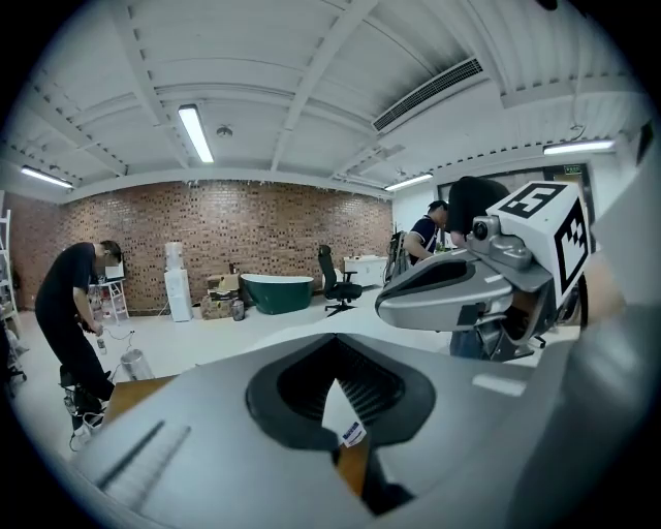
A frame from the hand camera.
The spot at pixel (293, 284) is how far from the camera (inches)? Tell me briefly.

Looking through the camera, the spot at pixel (293, 284) is about 102.9 inches away.

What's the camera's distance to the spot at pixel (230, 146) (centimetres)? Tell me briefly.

The distance between the lens and the spot at pixel (230, 146) is 208.7 centimetres.

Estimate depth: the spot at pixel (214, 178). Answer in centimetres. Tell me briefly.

The spot at pixel (214, 178) lies at roughly 236.5 centimetres from the camera.

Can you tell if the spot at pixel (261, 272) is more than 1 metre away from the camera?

yes

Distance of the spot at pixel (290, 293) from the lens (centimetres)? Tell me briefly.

The distance between the lens and the spot at pixel (290, 293) is 259.4 centimetres.

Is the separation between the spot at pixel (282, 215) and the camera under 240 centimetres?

no

